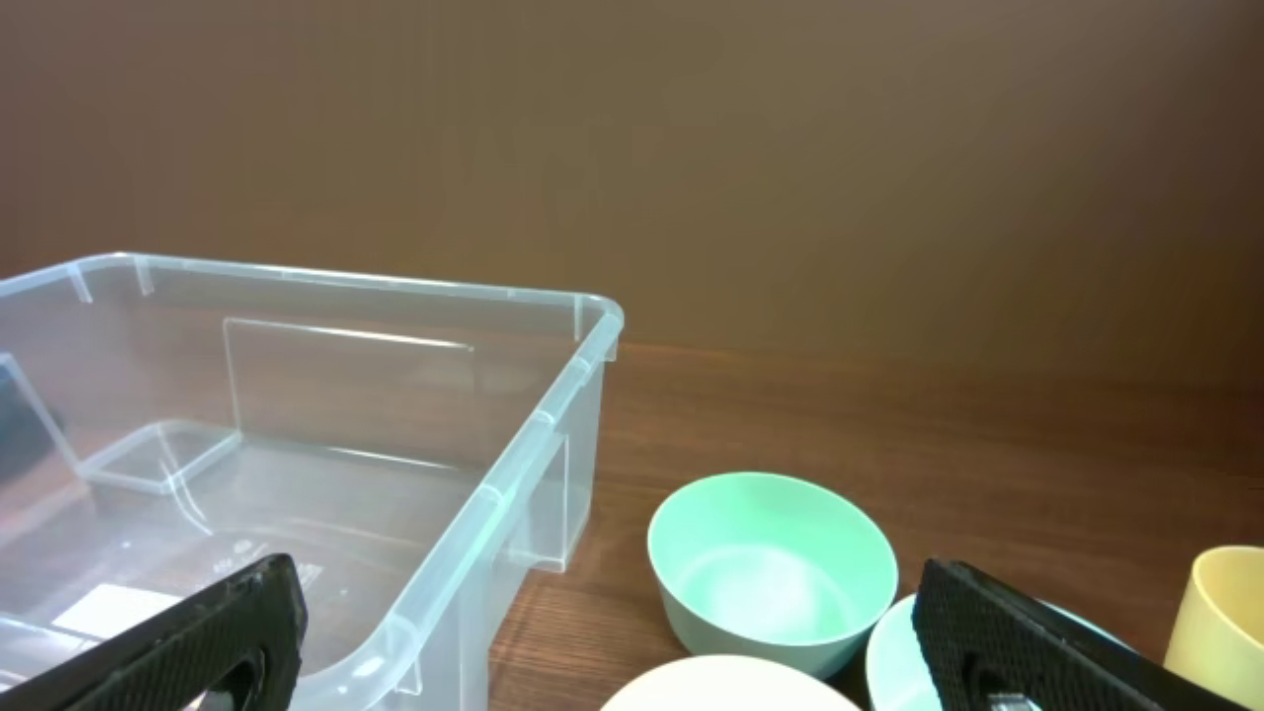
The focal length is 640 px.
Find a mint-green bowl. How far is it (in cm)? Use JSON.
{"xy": [771, 553], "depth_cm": 36.3}
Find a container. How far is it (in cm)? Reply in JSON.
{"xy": [336, 417], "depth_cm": 44.8}
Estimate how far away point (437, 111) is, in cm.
57.7
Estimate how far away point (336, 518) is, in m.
0.393
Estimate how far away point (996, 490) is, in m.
0.432
